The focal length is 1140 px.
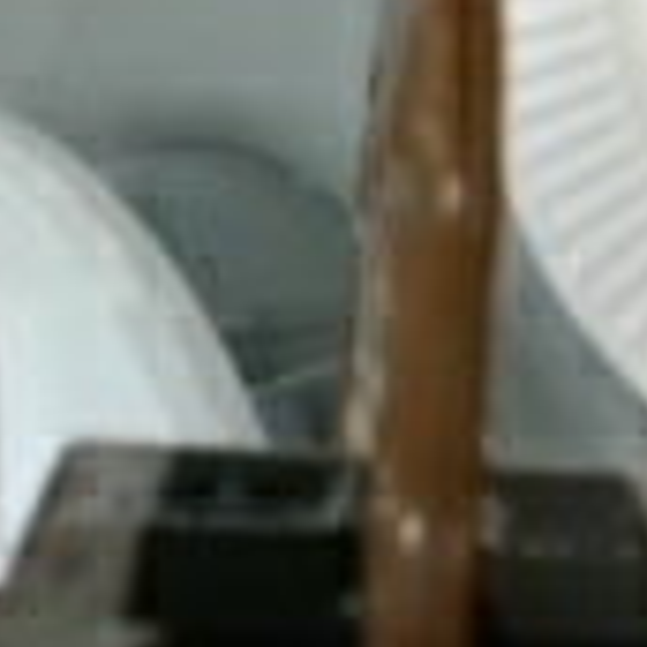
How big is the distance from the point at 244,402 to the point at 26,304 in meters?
0.077

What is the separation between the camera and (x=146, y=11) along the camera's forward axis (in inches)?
14.35

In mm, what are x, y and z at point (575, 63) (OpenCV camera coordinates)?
(53, -55, 244)

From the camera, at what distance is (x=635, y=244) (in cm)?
24.0

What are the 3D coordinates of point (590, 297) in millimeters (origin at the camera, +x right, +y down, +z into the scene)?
(57, -6, 243)

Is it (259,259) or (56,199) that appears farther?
(259,259)

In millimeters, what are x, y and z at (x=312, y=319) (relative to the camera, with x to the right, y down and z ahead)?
(-3, -1, 295)

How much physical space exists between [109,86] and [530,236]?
0.187m

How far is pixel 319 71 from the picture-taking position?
318 millimetres

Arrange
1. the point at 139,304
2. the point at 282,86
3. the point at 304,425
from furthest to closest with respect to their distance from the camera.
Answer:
1. the point at 282,86
2. the point at 304,425
3. the point at 139,304

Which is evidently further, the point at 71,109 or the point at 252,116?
the point at 71,109

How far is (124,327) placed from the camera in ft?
0.806

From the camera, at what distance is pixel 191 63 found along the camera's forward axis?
0.354 metres

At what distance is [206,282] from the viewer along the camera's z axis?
0.995 feet

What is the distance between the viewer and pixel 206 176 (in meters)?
0.331

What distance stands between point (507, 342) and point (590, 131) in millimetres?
64

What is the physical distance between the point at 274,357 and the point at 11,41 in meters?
0.201

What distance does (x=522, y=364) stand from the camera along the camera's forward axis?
28.5 centimetres

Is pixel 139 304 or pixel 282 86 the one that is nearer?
pixel 139 304

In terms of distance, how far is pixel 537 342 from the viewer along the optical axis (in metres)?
0.281

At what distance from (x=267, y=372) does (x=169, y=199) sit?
6.7 centimetres

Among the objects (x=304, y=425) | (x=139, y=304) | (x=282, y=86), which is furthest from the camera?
(x=282, y=86)

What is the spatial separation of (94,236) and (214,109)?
0.368 ft
